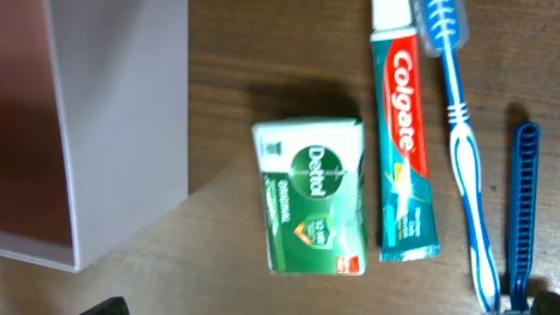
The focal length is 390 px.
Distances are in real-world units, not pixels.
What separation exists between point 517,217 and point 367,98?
100 millimetres

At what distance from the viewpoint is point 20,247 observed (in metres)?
0.188

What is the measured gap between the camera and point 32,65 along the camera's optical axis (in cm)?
27.1

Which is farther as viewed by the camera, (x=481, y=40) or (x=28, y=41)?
(x=28, y=41)

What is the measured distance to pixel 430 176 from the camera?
8.16 inches

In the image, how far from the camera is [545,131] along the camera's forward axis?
0.599 ft

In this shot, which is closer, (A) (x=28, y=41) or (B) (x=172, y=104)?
(B) (x=172, y=104)

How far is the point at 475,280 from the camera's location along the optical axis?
0.206 meters

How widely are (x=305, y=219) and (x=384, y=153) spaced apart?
0.176ft

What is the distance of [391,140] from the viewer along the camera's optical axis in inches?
7.44

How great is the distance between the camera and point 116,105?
0.597ft

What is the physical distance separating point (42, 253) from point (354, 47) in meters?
0.179

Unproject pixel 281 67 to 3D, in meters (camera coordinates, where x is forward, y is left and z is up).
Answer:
(0.218, -0.002, 0.049)

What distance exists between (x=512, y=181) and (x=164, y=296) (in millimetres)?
248

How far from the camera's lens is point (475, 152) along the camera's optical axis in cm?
18.5

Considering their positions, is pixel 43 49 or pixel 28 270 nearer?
pixel 43 49

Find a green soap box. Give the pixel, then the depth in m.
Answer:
(310,197), 0.200 m

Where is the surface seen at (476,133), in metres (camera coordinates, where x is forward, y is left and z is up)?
(0.194, -0.103, 0.013)
